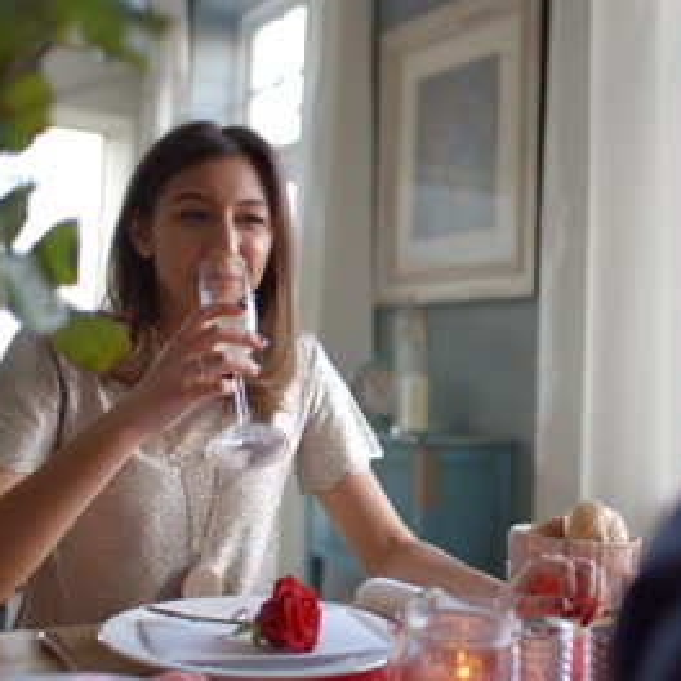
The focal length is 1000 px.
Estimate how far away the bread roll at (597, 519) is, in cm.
131.3
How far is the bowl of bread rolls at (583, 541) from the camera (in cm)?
127.2
